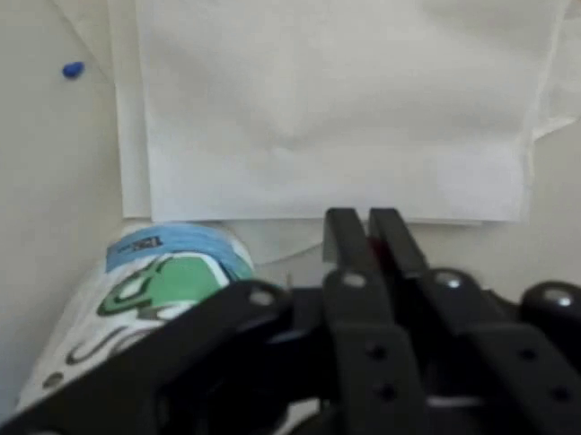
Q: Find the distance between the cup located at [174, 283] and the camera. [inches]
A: Maybe 7.4 in.
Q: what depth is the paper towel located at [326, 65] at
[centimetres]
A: It's about 20.4 cm away.
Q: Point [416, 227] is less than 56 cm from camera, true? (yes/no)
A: Yes
